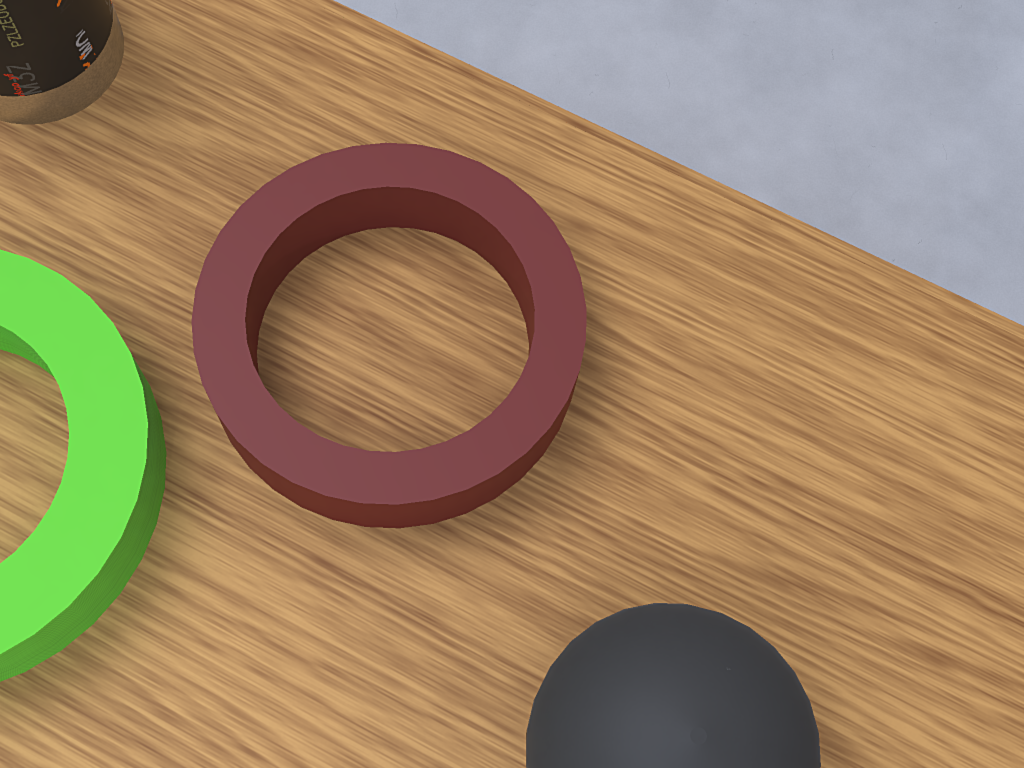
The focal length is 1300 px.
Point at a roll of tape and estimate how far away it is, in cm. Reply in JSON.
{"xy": [356, 205], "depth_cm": 36.3}
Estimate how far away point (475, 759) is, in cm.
32.8
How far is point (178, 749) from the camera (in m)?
0.325
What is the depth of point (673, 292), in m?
0.376
